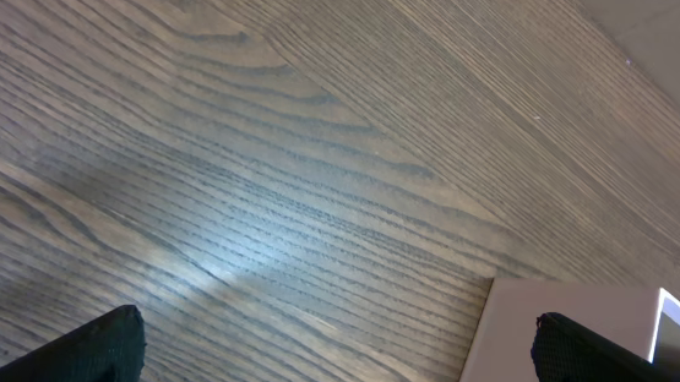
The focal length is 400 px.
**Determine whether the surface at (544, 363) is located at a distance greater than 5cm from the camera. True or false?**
True

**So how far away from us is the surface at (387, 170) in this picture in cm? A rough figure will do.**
25

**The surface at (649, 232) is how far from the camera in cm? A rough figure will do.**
37

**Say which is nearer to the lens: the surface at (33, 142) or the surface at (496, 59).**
surface at (33, 142)

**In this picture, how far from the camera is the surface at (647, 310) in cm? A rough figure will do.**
19

